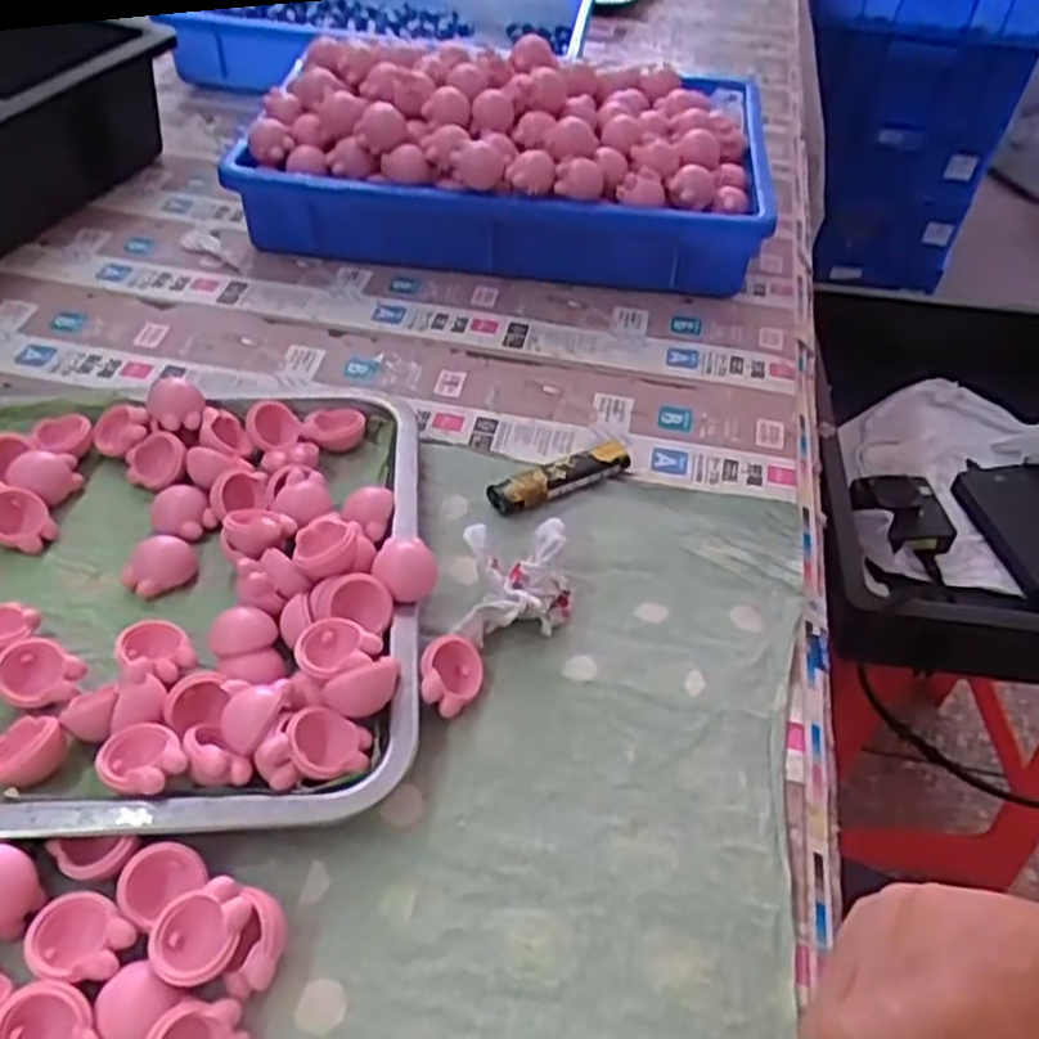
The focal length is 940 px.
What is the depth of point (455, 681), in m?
0.396
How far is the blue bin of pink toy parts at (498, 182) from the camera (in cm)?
66.3
